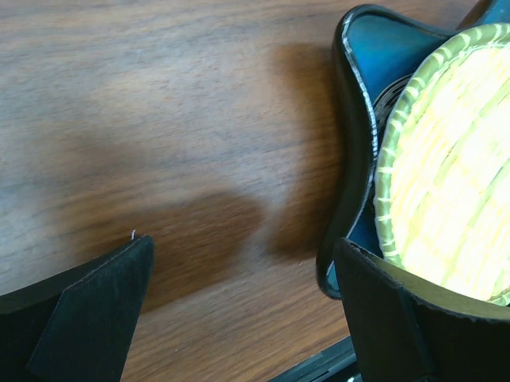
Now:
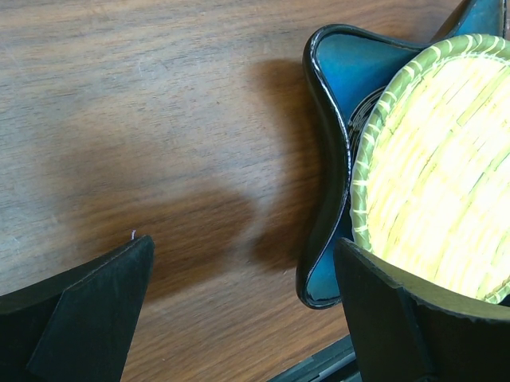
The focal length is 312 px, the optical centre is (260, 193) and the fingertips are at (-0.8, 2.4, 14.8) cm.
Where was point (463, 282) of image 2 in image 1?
[480, 277]
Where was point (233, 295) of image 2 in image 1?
[248, 285]
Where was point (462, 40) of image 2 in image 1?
[490, 28]
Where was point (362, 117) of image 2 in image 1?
[383, 106]
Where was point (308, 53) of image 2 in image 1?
[340, 34]
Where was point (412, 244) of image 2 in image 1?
[431, 237]
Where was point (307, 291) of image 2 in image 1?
[328, 281]
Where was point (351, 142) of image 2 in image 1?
[377, 129]
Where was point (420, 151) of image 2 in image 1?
[442, 142]
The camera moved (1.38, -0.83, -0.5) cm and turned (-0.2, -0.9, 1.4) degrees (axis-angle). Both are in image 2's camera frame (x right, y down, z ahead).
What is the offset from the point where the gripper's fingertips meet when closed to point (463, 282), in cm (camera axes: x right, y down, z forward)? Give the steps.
Match in image 1: (480, 277)
Lens distortion: small
With the camera's turn undone = (480, 277) rotated by (0.2, 0.9, -1.4) degrees = (489, 271)
Disparity in x = 489 - 463 = 26 px
Pixels from centre = 489 - 260 = 229 px
Depth = (focal length * move right - pixels from centre * move ahead) / disparity = (312 * 1.38 - 229 * (-0.5)) / 26 = (430.56 - (-114.5)) / 26 = 545.06 / 26 = 21.0 cm
Right of the camera ~ 13.9 cm
Down from the camera ~ 6.1 cm
From the fingertips = (right, down, depth) - fingertips = (13.9, 6.1, 21.0) - (-0.8, 2.4, 14.8) = (14.7, 3.7, 6.2) cm
Between the fingers? no
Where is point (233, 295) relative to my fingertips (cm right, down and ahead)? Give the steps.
Match in image 1: (248, 285)
Lens distortion: small
With the camera's turn undone = (248, 285) rotated by (0.2, 0.9, -1.4) degrees = (255, 284)
Disparity in x = 255 - 233 = 22 px
Pixels from centre = 255 - 260 = -5 px
Depth = (focal length * move right - pixels from centre * move ahead) / disparity = (312 * 1.38 - (-5) * (-0.5)) / 22 = (430.56 - 2.5) / 22 = 428.06 / 22 = 19.5 cm
Right of the camera = (x - centre x) * depth / focal length = (233 - 260) * 19.5 / 312 = -1.7 cm
Down from the camera = (y - centre y) * depth / focal length = (295 - 193) * 19.5 / 312 = 6.4 cm
From the fingertips = (right, down, depth) - fingertips = (-1.7, 6.4, 19.5) - (-0.8, 2.4, 14.8) = (-0.9, 4.0, 4.7) cm
Between the fingers? no
